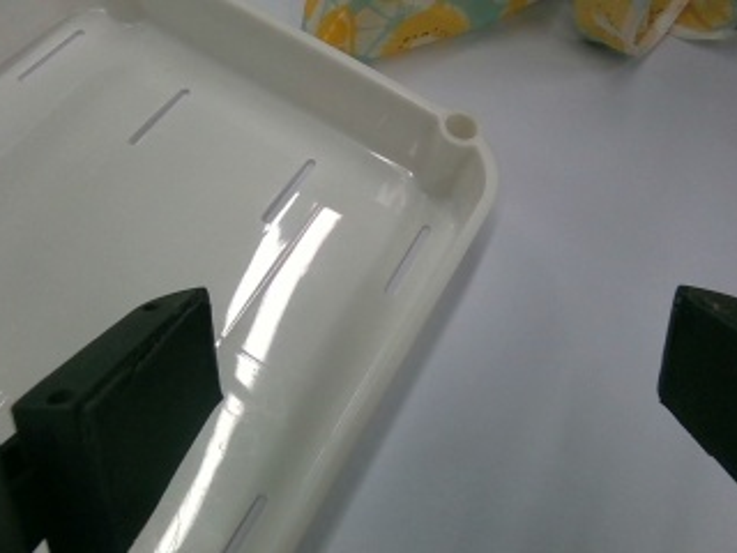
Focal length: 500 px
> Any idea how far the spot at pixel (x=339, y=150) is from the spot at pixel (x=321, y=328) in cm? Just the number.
8
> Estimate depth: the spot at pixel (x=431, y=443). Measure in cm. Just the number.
17
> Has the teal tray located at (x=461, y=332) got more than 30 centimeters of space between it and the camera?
not in view
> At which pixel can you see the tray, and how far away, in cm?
(x=408, y=104), 18 centimeters
